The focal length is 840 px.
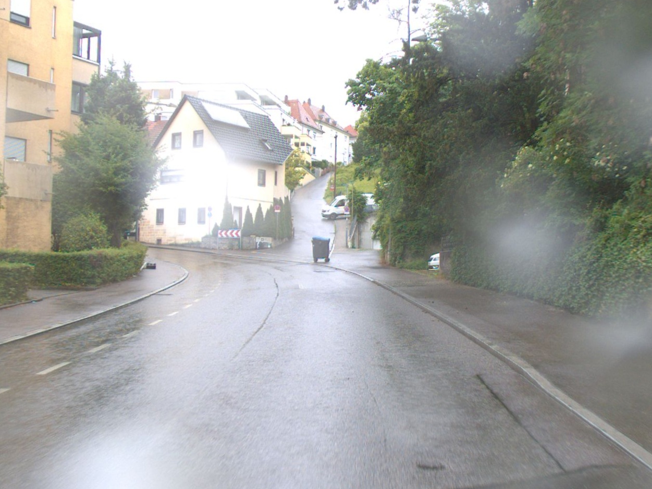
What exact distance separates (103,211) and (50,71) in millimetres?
6035

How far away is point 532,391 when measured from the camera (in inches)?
347

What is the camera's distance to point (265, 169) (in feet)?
235

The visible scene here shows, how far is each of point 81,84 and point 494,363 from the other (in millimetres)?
37901

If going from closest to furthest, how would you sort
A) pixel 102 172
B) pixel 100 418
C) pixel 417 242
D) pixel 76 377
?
1. pixel 100 418
2. pixel 76 377
3. pixel 102 172
4. pixel 417 242

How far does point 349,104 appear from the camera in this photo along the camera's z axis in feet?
141

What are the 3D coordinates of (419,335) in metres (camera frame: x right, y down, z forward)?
(1.61, 1.50, 14.35)

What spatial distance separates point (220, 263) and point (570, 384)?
58353 millimetres

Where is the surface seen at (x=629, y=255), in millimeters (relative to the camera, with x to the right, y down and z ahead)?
(5126, 175, 13834)

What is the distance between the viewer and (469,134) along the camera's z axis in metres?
25.8

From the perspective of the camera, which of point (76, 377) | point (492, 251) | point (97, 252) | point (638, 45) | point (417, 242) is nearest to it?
point (76, 377)

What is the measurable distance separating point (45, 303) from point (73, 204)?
44.0 ft

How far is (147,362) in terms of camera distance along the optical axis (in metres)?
11.1

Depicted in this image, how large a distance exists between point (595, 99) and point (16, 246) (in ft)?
70.4

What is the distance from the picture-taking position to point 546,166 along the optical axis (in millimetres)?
19515

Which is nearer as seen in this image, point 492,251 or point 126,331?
point 126,331

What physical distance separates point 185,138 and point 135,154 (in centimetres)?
3885

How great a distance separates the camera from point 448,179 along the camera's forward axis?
80.2ft

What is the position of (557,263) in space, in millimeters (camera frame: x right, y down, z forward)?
(5110, 405, 18202)

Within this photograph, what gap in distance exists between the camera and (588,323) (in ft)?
49.6

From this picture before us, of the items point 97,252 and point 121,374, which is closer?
point 121,374

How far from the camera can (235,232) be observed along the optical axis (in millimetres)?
65613

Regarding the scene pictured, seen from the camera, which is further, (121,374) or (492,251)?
(492,251)
